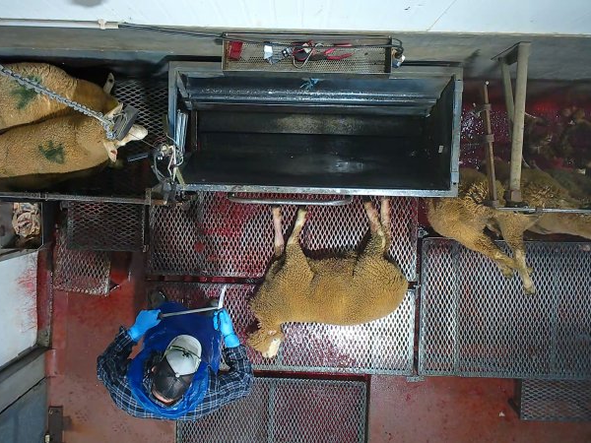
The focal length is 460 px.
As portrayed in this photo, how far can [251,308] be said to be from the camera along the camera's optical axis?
409 cm

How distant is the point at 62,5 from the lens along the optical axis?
2.50 metres

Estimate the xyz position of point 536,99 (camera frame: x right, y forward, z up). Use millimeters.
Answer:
(2245, 4428, 1136)

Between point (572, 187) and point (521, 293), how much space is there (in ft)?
3.63

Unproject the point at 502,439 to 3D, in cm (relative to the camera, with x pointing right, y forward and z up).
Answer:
(209, 477, -220)

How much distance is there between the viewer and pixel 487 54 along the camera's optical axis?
3.25 metres

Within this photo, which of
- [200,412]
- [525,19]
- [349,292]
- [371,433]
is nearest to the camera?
[525,19]

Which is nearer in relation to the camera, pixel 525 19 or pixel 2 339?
pixel 525 19

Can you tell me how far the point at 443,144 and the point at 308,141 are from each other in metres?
1.12

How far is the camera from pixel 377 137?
402cm

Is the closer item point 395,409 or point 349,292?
point 349,292

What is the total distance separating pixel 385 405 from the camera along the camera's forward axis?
4715 mm

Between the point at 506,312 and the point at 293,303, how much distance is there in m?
2.02

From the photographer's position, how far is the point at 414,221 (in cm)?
422

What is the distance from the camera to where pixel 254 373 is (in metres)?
4.52

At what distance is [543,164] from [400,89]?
1.86 metres

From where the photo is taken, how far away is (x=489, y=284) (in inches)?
171

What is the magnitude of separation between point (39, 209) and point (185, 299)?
1.56 meters

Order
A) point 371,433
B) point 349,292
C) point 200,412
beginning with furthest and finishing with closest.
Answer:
point 371,433 > point 349,292 > point 200,412

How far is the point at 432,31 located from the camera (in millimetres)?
2794

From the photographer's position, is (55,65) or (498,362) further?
(498,362)

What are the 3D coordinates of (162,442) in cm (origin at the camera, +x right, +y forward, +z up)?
(-134, 463, -223)

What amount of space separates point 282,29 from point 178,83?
1.00 metres
